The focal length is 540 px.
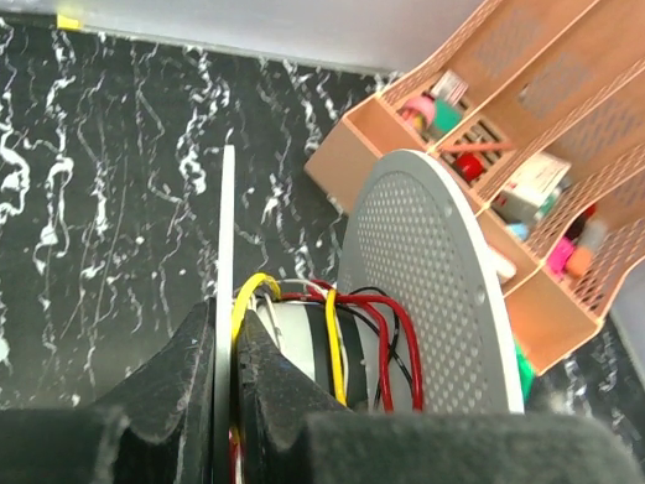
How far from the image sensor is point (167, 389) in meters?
0.085

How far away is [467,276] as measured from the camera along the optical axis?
14.1cm

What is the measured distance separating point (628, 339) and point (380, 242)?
66.3 cm

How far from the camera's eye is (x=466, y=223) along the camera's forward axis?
0.144 metres

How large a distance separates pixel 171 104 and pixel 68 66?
112mm

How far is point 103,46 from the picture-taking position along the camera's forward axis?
0.555 meters

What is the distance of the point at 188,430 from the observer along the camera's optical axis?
0.218ft

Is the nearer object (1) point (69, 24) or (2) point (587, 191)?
(1) point (69, 24)

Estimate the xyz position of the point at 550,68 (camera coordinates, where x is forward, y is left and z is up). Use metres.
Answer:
(0.721, -0.278, 0.215)

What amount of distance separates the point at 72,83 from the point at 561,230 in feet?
1.791

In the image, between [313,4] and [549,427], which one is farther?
[313,4]

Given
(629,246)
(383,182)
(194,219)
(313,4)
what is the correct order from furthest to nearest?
(629,246) → (313,4) → (194,219) → (383,182)

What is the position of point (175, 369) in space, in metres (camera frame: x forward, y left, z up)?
(0.094, 0.027, -0.023)

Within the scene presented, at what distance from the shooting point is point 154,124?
54.0cm

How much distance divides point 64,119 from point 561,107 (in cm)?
59.8

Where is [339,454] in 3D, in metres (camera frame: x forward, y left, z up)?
(0.032, -0.001, -0.013)

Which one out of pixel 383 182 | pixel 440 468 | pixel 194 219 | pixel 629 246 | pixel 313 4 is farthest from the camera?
pixel 629 246

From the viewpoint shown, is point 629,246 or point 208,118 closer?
point 208,118

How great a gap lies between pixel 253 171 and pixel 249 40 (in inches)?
7.44

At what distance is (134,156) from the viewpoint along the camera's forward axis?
51.1cm

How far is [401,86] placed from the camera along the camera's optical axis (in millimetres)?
659

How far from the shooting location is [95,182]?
0.478 metres

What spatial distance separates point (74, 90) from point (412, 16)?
0.431 m
